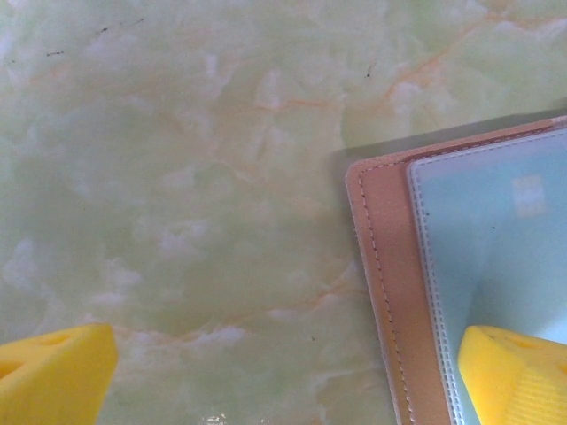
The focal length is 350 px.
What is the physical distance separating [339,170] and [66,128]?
0.280 feet

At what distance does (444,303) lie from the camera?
0.324 feet

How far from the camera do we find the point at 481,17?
10.4cm

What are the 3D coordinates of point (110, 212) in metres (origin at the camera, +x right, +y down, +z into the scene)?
(-0.053, 0.000, 0.106)

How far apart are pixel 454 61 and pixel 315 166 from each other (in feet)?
0.173

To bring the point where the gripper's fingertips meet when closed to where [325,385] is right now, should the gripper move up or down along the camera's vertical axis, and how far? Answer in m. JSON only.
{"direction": "down", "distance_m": 0.021}

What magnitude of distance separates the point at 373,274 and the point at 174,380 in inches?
2.65

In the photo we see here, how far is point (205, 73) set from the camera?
106 mm

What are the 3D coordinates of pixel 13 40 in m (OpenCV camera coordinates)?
(-0.085, -0.054, 0.108)

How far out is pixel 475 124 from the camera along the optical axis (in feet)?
0.338

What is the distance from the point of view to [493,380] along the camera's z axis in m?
0.081

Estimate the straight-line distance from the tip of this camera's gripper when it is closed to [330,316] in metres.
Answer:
0.015

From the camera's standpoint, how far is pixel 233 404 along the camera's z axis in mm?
103

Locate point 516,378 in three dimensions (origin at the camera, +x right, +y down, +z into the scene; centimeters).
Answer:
(4.9, 3.5, 7.3)

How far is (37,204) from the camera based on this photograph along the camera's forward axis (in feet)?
0.349

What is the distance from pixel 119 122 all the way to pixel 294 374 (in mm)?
93

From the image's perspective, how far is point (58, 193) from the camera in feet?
0.349

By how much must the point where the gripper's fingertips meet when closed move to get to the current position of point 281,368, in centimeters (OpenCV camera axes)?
(-0.2, 1.7, 0.7)

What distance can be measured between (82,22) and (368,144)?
3.80 inches

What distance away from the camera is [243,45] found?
10.6 cm

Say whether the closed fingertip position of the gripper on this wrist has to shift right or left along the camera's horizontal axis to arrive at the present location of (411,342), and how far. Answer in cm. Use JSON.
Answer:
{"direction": "right", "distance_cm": 3.6}

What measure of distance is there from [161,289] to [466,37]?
11.9 centimetres
